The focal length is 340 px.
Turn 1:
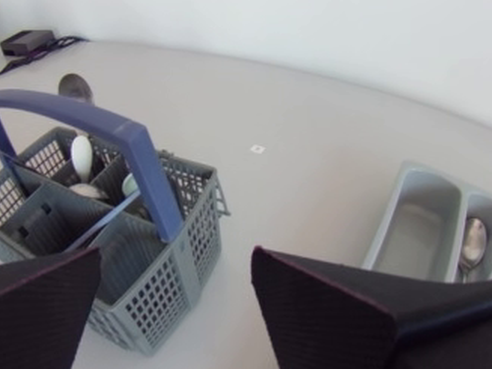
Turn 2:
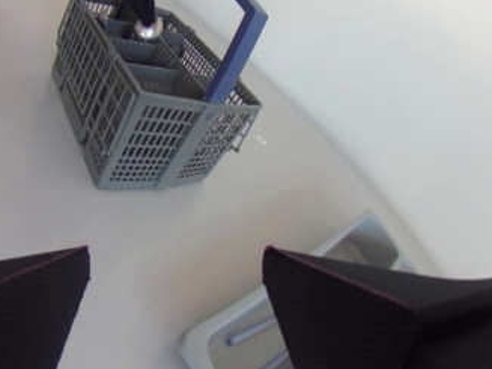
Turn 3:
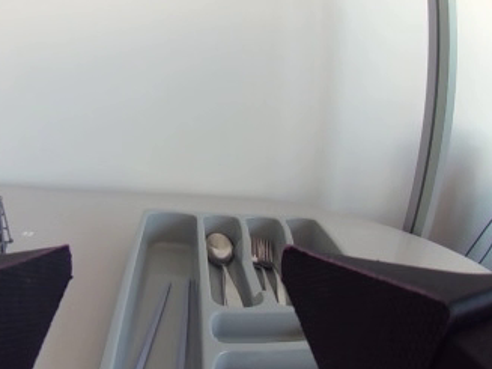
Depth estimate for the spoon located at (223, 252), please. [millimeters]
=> Roughly 495 mm from the viewpoint.
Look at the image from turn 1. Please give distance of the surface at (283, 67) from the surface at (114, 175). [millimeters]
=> Estimated: 490 mm.
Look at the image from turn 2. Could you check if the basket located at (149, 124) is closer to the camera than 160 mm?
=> No
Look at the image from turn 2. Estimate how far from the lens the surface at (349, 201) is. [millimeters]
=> Somewhere near 614 mm.
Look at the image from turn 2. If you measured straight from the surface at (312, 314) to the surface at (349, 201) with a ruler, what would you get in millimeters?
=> Around 560 mm, point to point.
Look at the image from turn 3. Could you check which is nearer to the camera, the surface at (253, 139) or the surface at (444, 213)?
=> The surface at (253, 139) is closer.
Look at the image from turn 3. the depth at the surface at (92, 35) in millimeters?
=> Looks like 670 mm.
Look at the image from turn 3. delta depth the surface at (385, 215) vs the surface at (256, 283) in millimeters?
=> About 549 mm.
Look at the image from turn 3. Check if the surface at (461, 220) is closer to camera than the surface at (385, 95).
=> No
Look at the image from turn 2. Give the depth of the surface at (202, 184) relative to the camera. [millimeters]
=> Roughly 403 mm.
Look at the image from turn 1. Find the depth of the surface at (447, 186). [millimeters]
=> About 353 mm.
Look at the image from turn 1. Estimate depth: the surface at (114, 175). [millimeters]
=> That's 323 mm.
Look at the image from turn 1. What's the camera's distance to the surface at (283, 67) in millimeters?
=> It's about 693 mm away.
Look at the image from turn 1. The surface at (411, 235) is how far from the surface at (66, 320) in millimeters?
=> Roughly 385 mm.
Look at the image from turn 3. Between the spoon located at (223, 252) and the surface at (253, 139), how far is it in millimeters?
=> Estimated: 386 mm.
